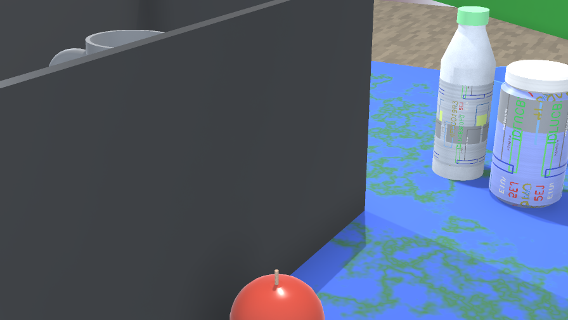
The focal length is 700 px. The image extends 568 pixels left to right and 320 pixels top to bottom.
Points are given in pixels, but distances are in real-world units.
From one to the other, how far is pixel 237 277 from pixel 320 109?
0.147m

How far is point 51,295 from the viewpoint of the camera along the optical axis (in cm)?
34.8

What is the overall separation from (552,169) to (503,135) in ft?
0.177

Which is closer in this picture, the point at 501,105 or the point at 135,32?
the point at 135,32

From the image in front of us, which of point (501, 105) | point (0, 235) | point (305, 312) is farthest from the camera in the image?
point (501, 105)

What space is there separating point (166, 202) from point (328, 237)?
0.230m

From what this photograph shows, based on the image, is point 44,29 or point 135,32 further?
point 44,29

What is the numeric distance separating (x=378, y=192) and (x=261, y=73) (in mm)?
274

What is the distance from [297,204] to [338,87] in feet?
0.330

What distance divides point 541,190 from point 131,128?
430 millimetres

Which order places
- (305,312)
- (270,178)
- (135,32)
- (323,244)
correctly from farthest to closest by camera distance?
(323,244) → (135,32) → (270,178) → (305,312)

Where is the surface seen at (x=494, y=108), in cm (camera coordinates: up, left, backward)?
(5.8, -23.5, -77.6)

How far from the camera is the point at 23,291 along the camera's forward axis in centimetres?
33.2

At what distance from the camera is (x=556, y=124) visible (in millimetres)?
625

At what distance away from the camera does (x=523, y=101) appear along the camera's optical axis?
624 millimetres

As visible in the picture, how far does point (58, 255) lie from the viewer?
1.137 ft

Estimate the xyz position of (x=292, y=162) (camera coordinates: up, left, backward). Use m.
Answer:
(-0.002, -0.006, -0.526)

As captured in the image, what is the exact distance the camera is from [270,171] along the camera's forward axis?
1.645 feet

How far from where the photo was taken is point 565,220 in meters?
0.642

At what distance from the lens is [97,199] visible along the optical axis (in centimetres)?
36.1

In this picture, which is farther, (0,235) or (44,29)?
(44,29)

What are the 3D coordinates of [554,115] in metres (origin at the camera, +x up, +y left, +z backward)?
(0.039, -0.242, -0.621)

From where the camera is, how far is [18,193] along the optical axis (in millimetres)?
318
